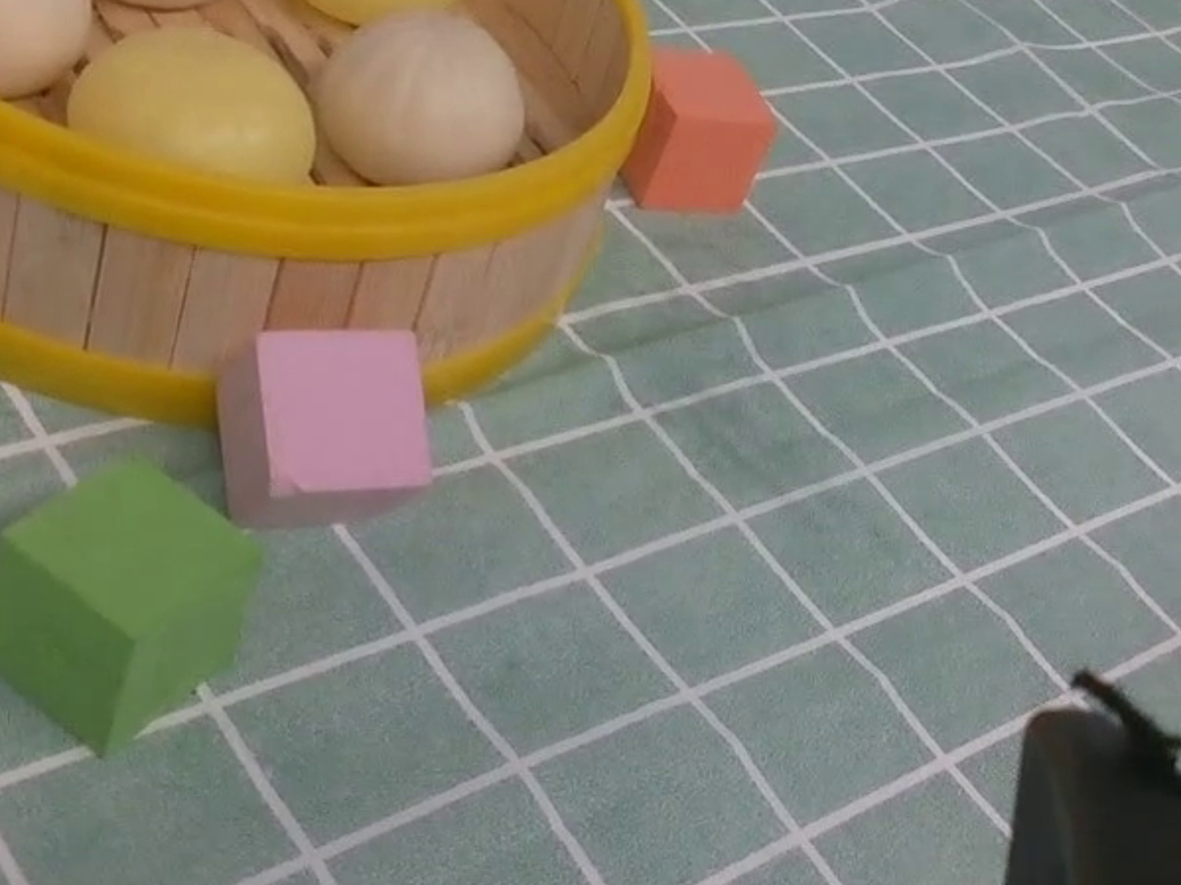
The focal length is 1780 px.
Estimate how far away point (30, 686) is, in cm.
33.6
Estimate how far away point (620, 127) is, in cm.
44.3
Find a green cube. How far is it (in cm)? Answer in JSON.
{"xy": [121, 576], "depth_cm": 32.4}
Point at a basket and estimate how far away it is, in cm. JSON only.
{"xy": [85, 267], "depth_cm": 37.6}
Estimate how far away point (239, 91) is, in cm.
40.0
